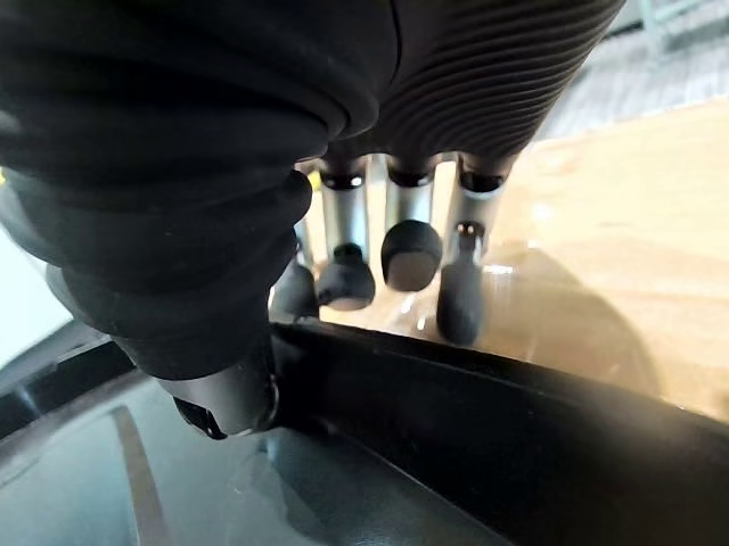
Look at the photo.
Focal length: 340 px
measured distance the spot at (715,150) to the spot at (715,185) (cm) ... 2.0
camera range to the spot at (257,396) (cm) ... 8.4
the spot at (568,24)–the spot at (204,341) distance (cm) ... 8.2
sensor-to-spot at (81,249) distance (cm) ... 4.9
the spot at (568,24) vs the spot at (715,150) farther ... spot at (715,150)
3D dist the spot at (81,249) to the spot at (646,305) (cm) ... 15.5
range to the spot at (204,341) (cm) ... 6.8
